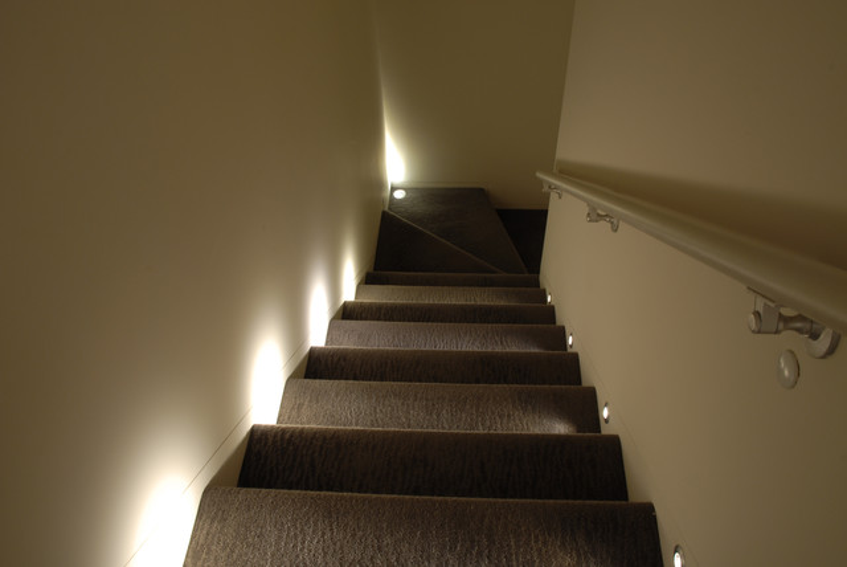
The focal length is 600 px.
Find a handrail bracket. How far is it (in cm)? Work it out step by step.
Pixel: (796, 323)
Edge pixels: (753, 309), (837, 347)
Size in the image = √((837 - 753)² + (347 - 309)²) = 92 px
True size ≈ 7.5 cm
Distance from the camera = focal length × true size / size in the image = 600 × 7.5 / 92 = 48.9 cm
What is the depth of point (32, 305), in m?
0.535
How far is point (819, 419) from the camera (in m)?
0.498
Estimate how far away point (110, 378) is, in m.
0.623
